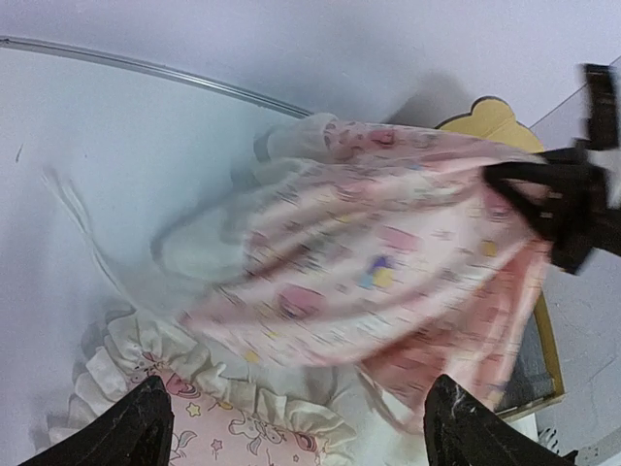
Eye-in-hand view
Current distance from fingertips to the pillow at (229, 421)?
about 18.1 centimetres
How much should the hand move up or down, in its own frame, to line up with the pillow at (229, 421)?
down by 15.2 centimetres
